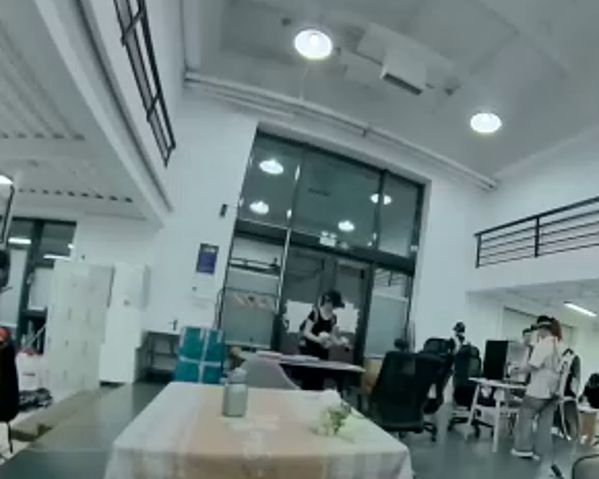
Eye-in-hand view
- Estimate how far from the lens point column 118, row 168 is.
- 3.27m
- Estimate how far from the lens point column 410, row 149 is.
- 6.20m
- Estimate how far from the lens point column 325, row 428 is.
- 0.72m
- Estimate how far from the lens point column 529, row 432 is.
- 2.17m
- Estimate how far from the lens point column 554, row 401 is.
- 2.08m
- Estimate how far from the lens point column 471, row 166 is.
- 6.37m
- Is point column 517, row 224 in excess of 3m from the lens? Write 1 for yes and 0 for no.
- 1
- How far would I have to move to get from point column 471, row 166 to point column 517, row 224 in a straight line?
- 1.78m
